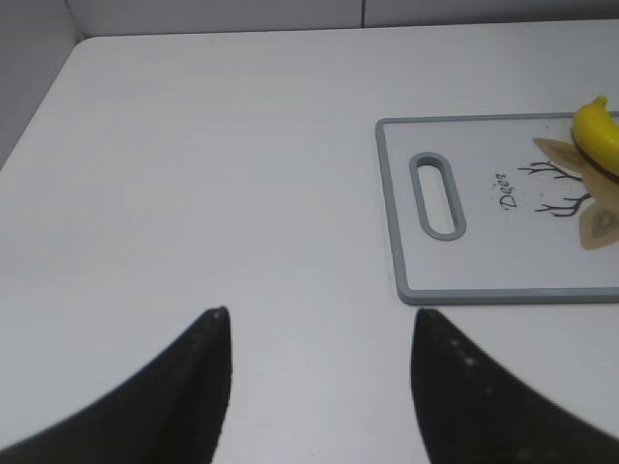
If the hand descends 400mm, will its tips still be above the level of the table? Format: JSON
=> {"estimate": false}
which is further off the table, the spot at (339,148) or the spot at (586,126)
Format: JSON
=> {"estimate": "spot at (586,126)"}
